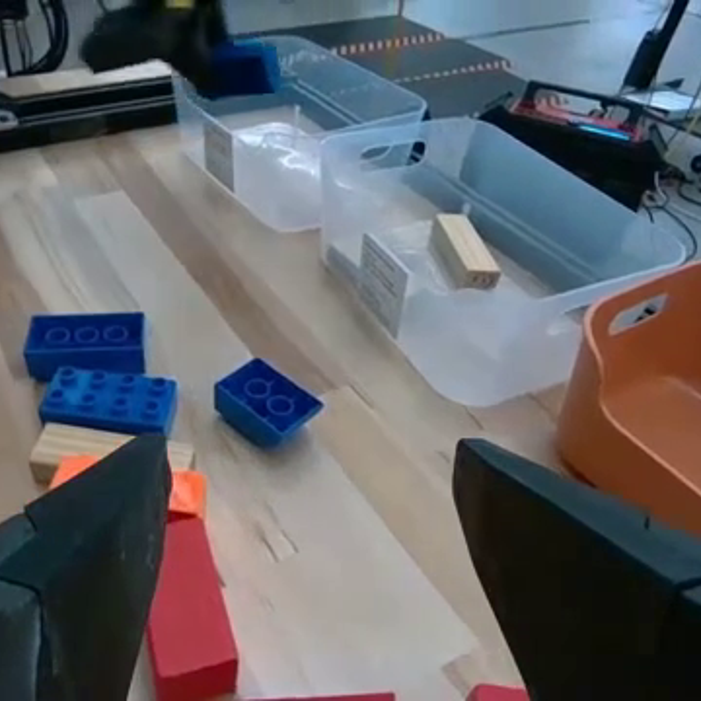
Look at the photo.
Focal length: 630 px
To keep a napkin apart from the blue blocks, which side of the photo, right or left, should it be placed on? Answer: right
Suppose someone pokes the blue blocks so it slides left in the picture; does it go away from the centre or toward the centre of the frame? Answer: away from the centre
